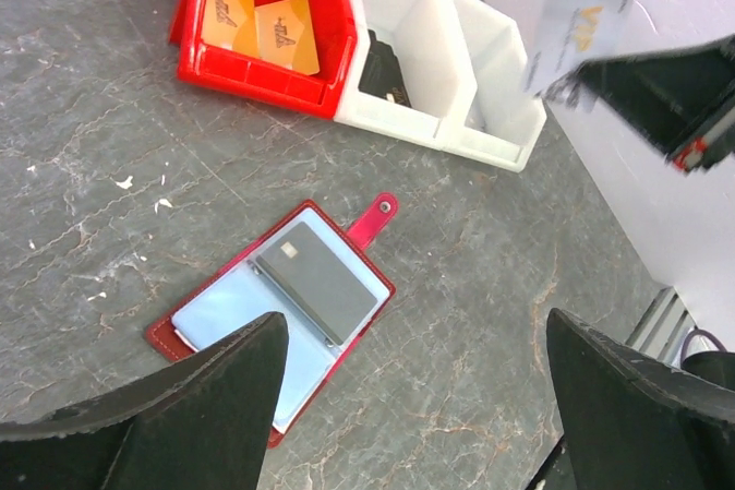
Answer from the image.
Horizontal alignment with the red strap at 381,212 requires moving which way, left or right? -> Left.
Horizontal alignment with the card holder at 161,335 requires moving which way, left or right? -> Left.
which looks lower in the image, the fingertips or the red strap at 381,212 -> The fingertips.
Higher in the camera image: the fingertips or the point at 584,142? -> The point at 584,142.
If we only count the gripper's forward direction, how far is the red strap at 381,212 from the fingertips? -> 21.5cm.
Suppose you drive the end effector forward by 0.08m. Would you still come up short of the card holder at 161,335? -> No.
